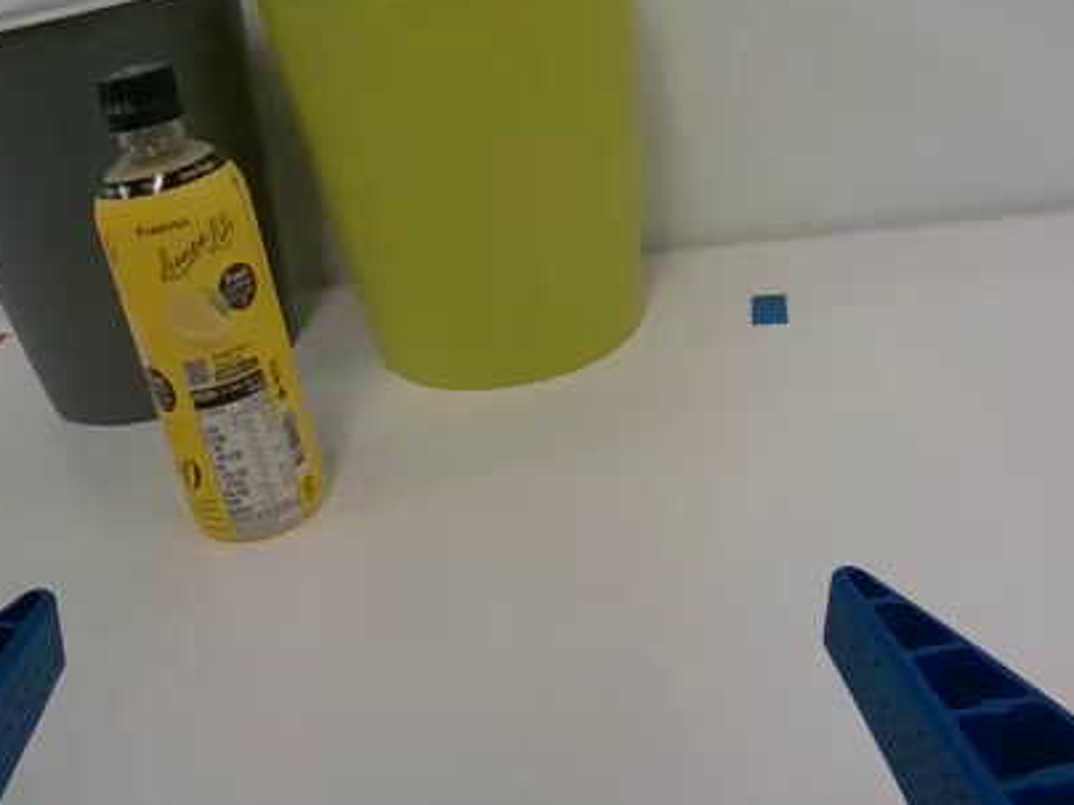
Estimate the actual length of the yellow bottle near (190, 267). approx. 20.6 centimeters
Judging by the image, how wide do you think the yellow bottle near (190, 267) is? approx. 6.1 centimeters
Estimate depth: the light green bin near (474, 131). approx. 49.0 centimeters
